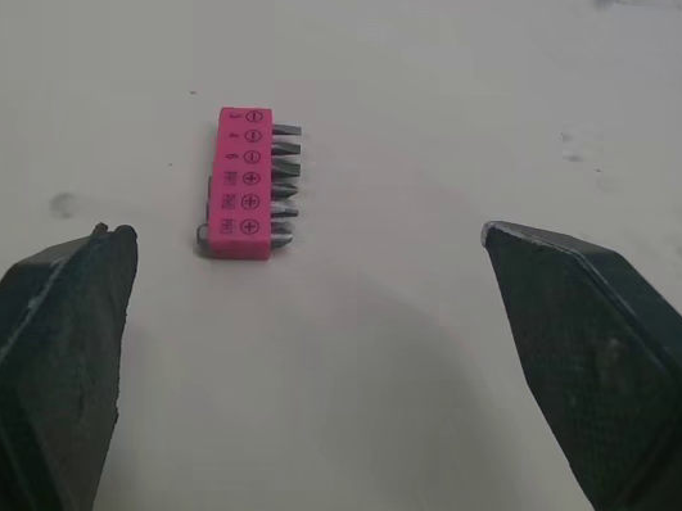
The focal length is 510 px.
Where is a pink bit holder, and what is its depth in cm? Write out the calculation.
Location: (243, 186)
Edge pixels: (209, 177), (295, 193)
Apparent span = sqrt((295 - 209)^2 + (193 - 177)^2) = 87 px
Physical span: about 2.5 cm
Distance from the camera = focal length * physical span / apparent span = 510 * 2.5 / 87 = 14.7 cm
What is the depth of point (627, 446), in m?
0.060
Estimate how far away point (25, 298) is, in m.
0.061
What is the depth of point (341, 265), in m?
0.137
